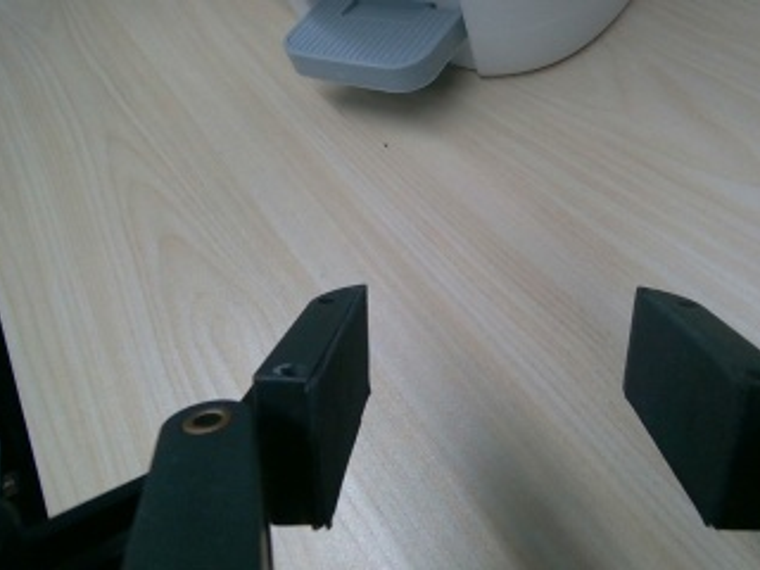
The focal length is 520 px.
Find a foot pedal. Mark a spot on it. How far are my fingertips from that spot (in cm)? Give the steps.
Where the fingertips would meet: at (488, 314), depth: about 11.2 cm
Foot pedal: at (374, 43), depth: about 18.9 cm
Ahead = object depth - fingertip depth = 18.9 - 11.2 = 7.7 cm
Right of the fingertips: about -3.6 cm
Down from the fingertips: about -9.5 cm
Distance = sqrt(ahead^2 + right^2 + down^2) = sqrt(7.7^2 + (-3.6)^2 + (-9.5)^2) = 12.7 cm
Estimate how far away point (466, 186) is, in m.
0.186
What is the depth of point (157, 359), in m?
0.176
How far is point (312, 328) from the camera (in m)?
0.082
